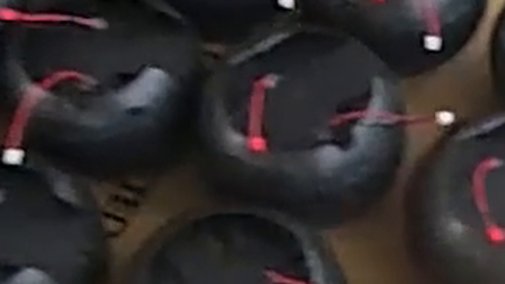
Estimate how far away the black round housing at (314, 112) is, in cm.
69.7
